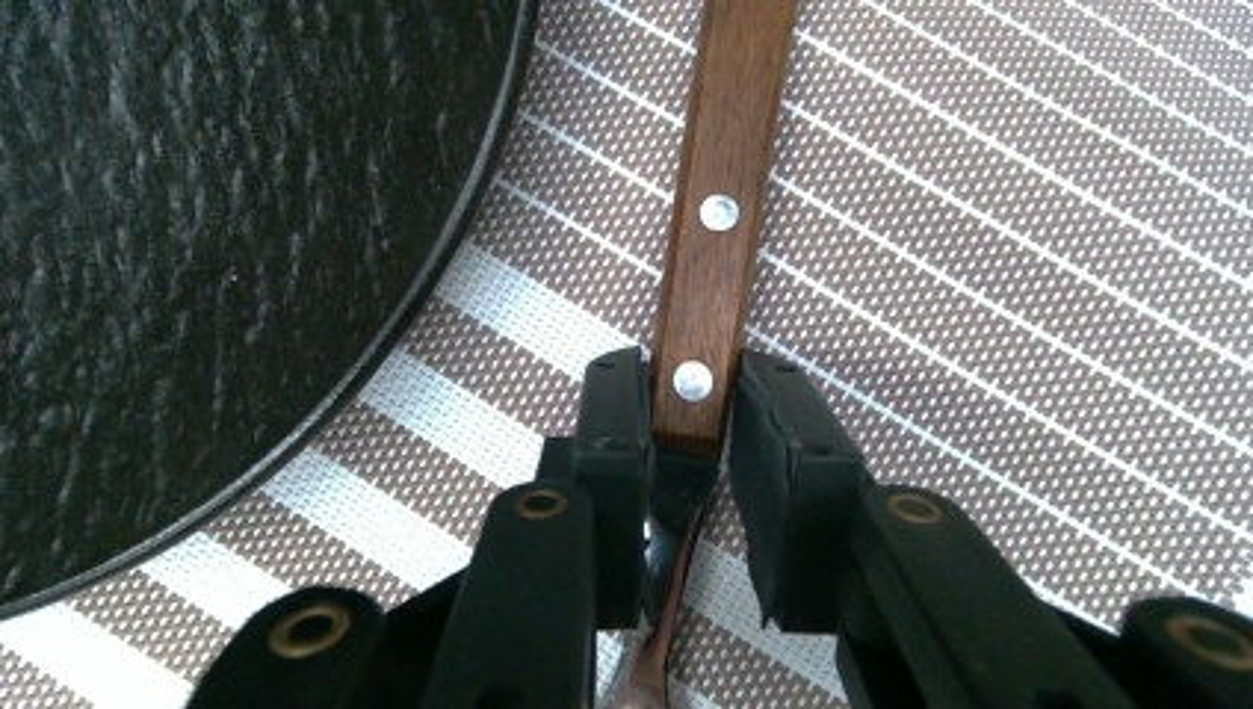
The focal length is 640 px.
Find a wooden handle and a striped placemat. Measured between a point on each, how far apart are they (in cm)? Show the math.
Wooden handle: pixel (746, 31), depth ≈ 9.1 cm
Striped placemat: pixel (1006, 282), depth ≈ 11.4 cm
Offset in the image plane ≈ 6.1 cm
Depth offset = 11.4 - 9.1 = 2.3 cm
Distance = √(offset in the image plane² + depth offset²) = √(6.1² + 2.3²) = 6.5 cm
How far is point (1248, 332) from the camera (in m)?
0.112
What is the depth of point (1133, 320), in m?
0.113
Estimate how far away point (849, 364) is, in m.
0.114
